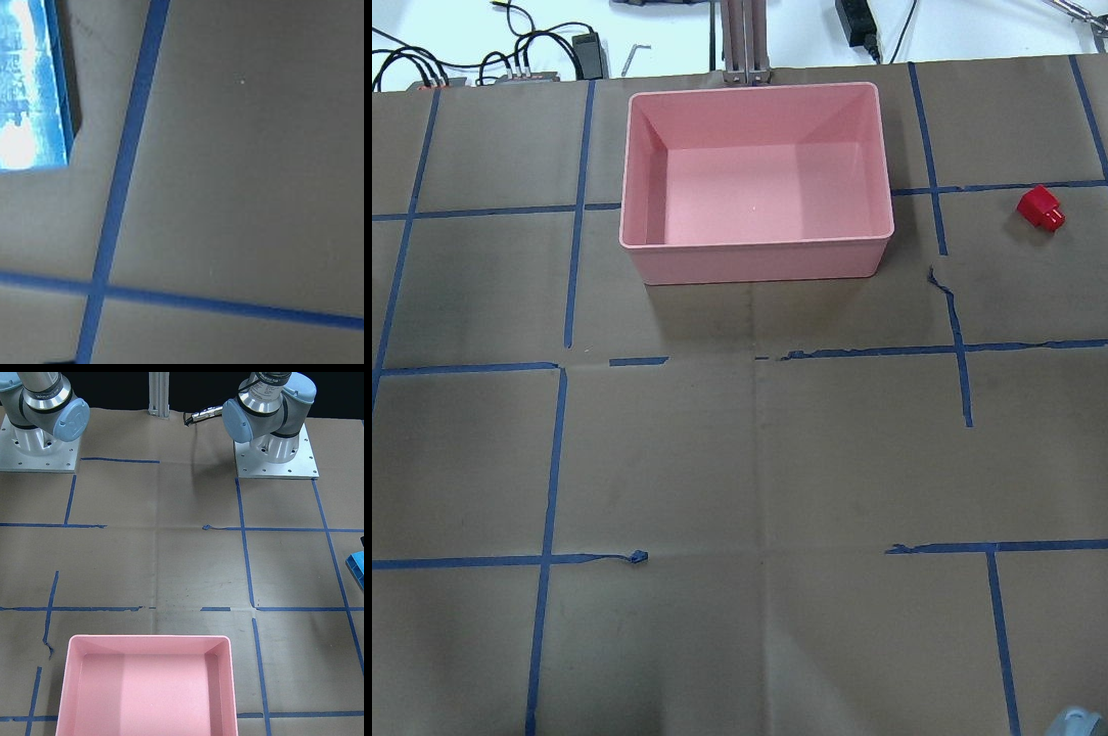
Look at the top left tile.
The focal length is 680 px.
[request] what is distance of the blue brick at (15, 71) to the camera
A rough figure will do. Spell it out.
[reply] Thirty-three centimetres
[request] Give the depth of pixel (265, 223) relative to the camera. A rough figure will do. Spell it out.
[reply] Forty-two centimetres
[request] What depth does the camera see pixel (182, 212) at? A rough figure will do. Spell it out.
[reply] Forty-one centimetres
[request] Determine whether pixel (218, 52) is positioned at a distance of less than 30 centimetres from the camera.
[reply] No
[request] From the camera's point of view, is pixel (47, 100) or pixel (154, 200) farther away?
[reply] Pixel (154, 200)
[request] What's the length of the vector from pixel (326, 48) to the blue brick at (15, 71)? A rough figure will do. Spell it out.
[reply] Seventeen centimetres
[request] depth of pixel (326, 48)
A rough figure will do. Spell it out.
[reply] Thirty-seven centimetres
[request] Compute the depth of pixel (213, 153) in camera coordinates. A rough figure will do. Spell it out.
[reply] Thirty-nine centimetres
